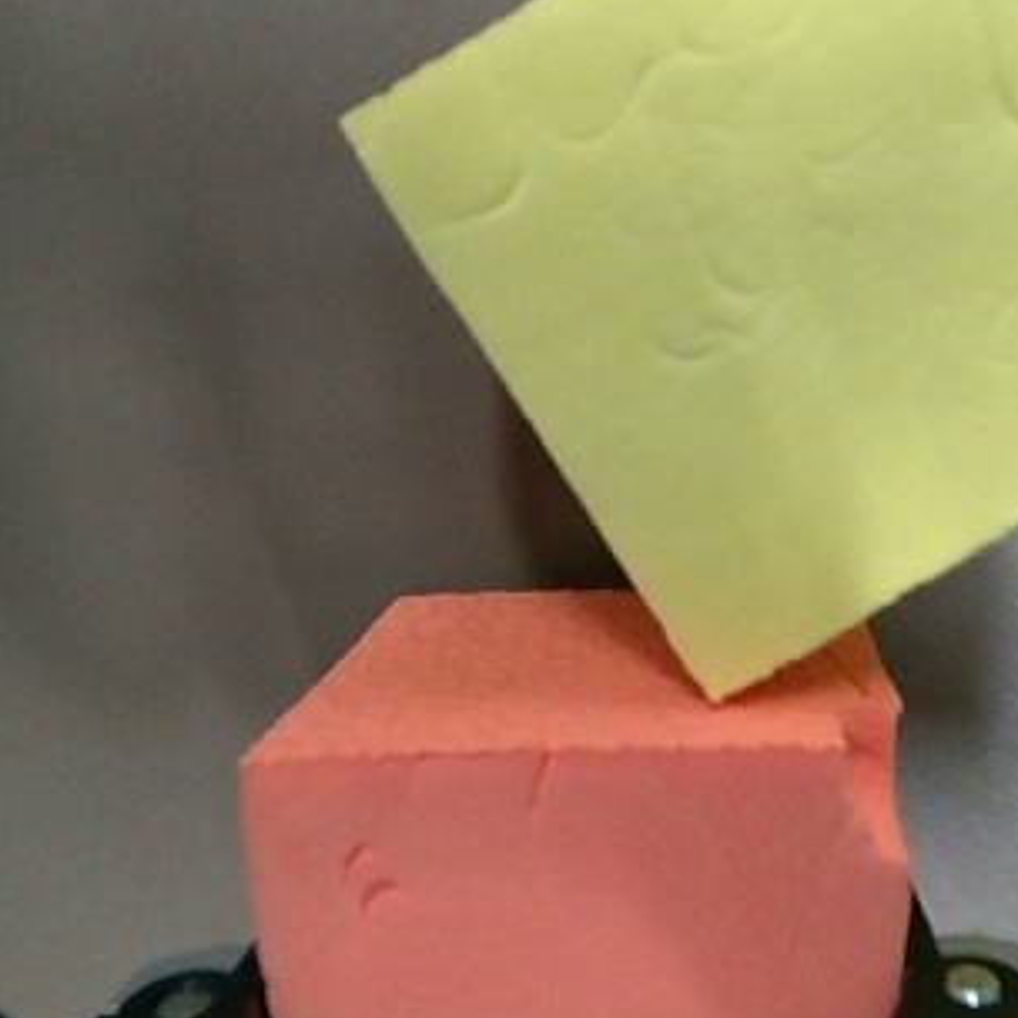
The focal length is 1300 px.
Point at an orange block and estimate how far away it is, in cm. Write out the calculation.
Position in the image: (584, 912)
Endpoints: (252, 894), (909, 894)
Apparent size = 909 - 252 = 657 px
Physical size ≈ 5.5 cm
Depth = focal length · physical size / apparent size = 1300 · 5.5 / 657 = 10.9 cm
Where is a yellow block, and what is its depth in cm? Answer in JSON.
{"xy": [795, 215], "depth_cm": 10.9}
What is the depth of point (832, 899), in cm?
10.7
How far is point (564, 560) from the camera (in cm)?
17.5
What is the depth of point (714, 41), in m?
0.11
